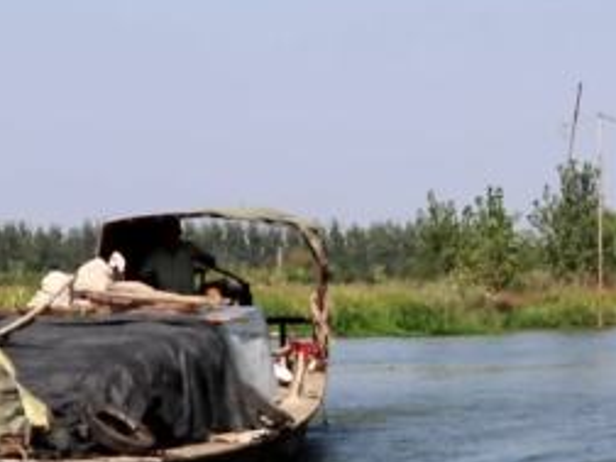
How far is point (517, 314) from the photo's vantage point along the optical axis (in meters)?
63.4

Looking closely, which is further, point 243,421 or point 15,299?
point 15,299

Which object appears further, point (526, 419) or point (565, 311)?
point (565, 311)

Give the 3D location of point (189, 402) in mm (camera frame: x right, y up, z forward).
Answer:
(-897, -1294, 18308)

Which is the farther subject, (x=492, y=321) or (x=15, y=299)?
(x=492, y=321)

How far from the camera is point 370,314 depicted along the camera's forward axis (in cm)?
5499

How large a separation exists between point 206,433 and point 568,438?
6507mm

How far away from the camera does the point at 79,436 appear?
16.4m

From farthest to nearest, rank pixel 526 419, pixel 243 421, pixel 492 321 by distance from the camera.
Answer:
pixel 492 321 → pixel 526 419 → pixel 243 421

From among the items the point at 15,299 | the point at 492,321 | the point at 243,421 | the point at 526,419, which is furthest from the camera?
the point at 492,321

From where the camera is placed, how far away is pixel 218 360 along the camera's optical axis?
62.8ft

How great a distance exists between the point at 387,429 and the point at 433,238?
161 ft

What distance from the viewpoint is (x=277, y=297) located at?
51.8m

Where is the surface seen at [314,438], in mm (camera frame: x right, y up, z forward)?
(60, -2072, 24093)

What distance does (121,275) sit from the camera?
21612 millimetres

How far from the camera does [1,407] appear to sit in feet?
50.2

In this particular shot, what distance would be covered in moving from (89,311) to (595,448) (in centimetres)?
573

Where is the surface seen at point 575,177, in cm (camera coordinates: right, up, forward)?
(875, 176, 7898)

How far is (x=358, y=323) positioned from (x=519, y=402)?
24730 mm

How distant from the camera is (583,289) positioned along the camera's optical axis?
71.2 meters

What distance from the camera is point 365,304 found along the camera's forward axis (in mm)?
55467

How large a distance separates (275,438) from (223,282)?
16.2 ft

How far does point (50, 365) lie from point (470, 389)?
1537 centimetres
